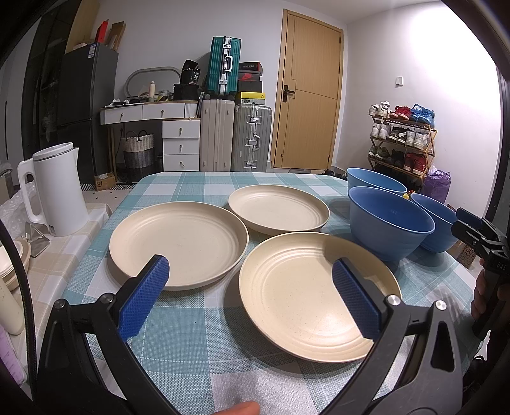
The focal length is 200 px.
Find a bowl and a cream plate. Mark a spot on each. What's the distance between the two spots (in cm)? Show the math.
Bowl: at (390, 225), depth ≈ 24.4 cm
Cream plate: at (271, 209), depth ≈ 49.5 cm
Offset in the image plane ≈ 16.5 cm
Depth offset = 49.5 − 24.4 = 25.1 cm
Total distance = √(offset in the image plane² + depth offset²) = √(16.5² + 25.1²) = 30.0 cm
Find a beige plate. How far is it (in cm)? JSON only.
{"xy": [202, 239], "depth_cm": 34.3}
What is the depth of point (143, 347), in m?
0.147
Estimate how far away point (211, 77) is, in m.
1.815
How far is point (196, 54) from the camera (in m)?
2.180
